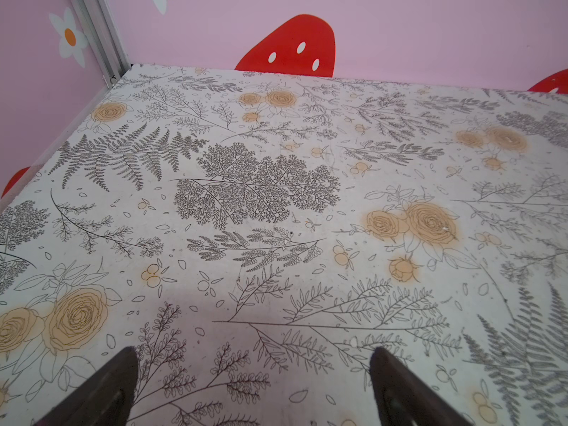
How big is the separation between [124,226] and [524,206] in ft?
1.164

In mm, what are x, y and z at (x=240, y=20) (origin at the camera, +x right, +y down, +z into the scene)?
(-65, -257, 348)

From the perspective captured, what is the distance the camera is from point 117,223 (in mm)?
187

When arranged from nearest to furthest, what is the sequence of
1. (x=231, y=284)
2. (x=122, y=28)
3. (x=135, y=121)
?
(x=231, y=284) → (x=135, y=121) → (x=122, y=28)

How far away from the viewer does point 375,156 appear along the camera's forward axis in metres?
0.268

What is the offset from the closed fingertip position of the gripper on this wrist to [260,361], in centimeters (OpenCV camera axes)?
(-0.3, 3.1, 5.1)

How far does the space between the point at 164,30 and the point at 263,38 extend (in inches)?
5.95

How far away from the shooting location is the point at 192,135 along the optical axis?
26.3cm

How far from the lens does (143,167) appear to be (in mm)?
228

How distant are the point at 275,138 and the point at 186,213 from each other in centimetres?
12.9

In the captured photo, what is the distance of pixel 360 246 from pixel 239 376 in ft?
0.413

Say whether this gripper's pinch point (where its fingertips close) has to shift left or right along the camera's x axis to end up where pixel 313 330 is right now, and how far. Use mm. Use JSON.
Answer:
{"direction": "right", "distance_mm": 30}

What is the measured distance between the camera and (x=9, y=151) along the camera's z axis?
23.6 cm

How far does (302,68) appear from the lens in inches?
15.46

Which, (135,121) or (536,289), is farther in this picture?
(135,121)

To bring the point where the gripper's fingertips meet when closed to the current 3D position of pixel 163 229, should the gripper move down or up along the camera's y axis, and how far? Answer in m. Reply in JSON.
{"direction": "up", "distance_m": 0.042}

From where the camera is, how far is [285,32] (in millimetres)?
359

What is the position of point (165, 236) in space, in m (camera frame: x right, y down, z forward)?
(-0.099, 0.018, 0.185)

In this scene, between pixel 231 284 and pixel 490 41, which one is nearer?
pixel 231 284

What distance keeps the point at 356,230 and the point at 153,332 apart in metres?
0.168

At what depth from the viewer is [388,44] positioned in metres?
0.370

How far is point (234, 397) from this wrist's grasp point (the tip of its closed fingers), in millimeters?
62

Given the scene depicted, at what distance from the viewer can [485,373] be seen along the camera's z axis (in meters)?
0.156

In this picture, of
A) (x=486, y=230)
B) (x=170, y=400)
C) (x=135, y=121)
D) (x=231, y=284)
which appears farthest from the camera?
(x=135, y=121)

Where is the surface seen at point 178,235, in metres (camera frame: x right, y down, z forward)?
(-0.088, 0.017, 0.187)

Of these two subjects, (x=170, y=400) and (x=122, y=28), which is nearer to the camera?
(x=170, y=400)

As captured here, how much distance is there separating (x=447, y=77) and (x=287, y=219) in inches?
14.34
